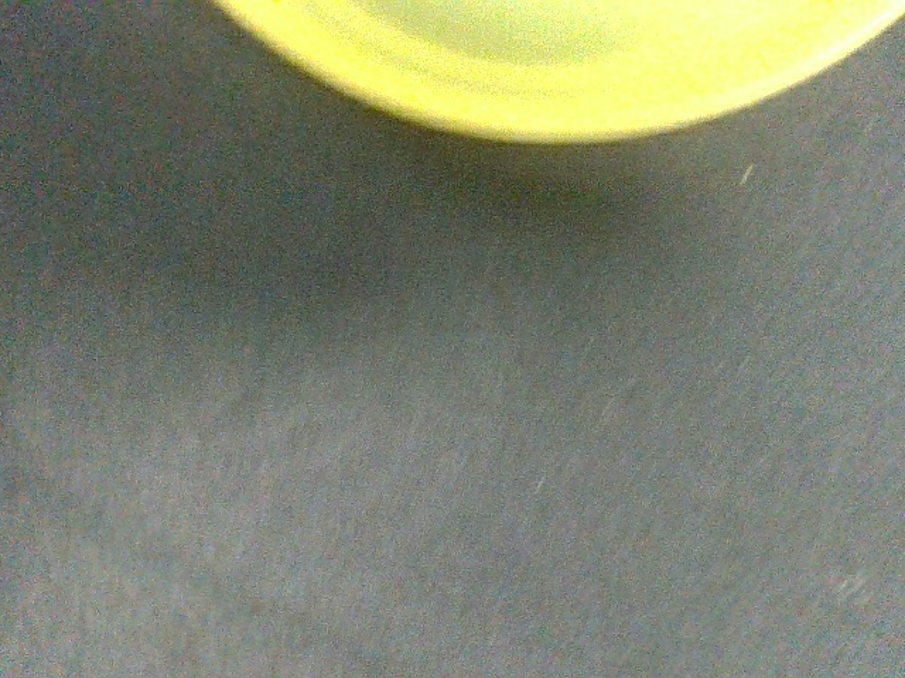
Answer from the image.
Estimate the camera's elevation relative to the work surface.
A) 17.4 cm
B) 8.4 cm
A)
